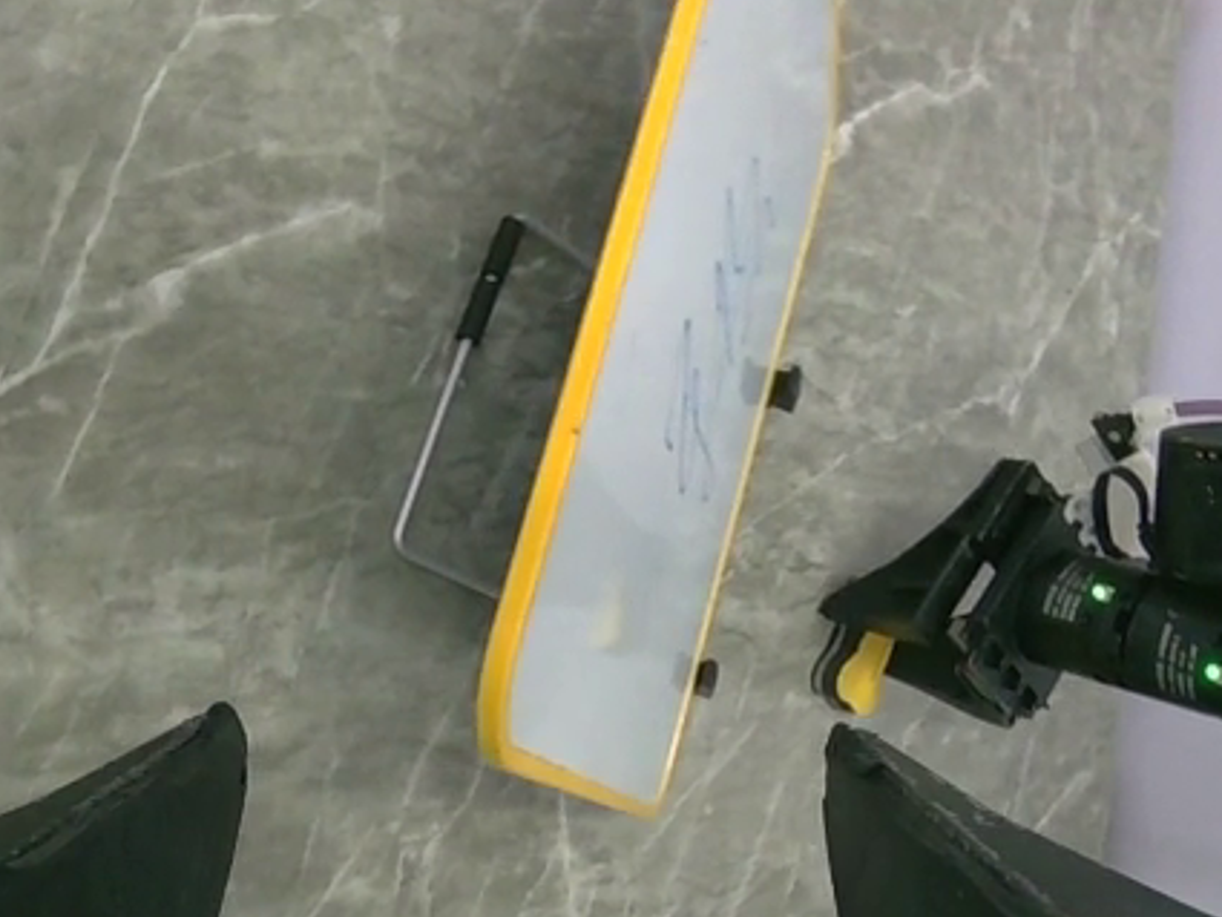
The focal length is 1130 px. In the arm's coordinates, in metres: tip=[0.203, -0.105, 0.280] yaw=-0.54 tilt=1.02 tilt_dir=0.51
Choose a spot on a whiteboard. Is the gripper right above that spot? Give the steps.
Whiteboard: pixel (634, 501)
Where the gripper would land: (22, 625)
Gap right in the image ≈ 0.127 m
Gap up in the image ≈ 0.040 m
Image right, in the arm's axes = (cos(yaw), sin(yaw)) = (cos(-0.54), sin(-0.54)) = (0.858, -0.514)
Image up, in the arm's axes = (-sin(yaw), cos(yaw)) = (0.514, 0.858)
Move = gap right · image right + gap up · image up = 0.127 · (0.858, -0.514) + 0.040 · (0.514, 0.858) = (0.130, -0.031) m
Target = tip + move = (0.203, -0.105) + (0.130, -0.031) = (0.333, -0.136) m
Distance to move = √(0.130² + (-0.031)²) = 0.134 m
Lined up (within 0.02 m)? 0.134 ≥ 0.02, so no
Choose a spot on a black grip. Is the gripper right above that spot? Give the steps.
Black grip: pixel (507, 237)
Where the gripper would land: (22, 625)
Gap right in the image ≈ 0.184 m
Gap up in the image ≈ 0.156 m
Image right, in the arm's axes = (cos(yaw), sin(yaw)) = (cos(-0.54), sin(-0.54)) = (0.858, -0.514)
Image up, in the arm's axes = (-sin(yaw), cos(yaw)) = (0.514, 0.858)
Move = gap right · image right + gap up · image up = 0.184 · (0.858, -0.514) + 0.156 · (0.514, 0.858) = (0.238, 0.039) m
Target = tip + move = (0.203, -0.105) + (0.238, 0.039) = (0.441, -0.066) m
Distance to move = √(0.238² + 0.039²) = 0.241 m
Lined up (within 0.02 m)? 0.241 ≥ 0.02, so no
